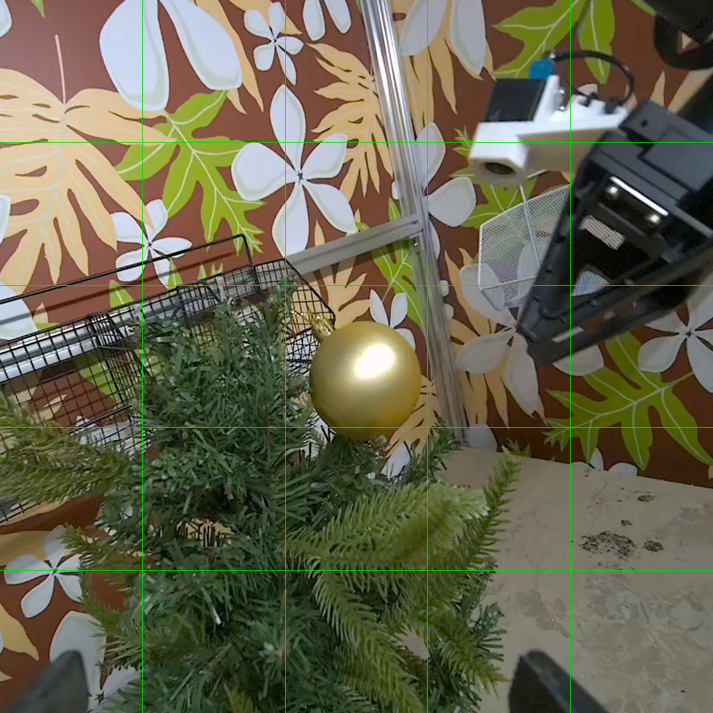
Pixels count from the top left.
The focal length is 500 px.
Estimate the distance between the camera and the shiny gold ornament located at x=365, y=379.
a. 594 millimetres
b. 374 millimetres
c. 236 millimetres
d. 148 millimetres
c.
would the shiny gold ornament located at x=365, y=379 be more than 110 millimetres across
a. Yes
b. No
b.
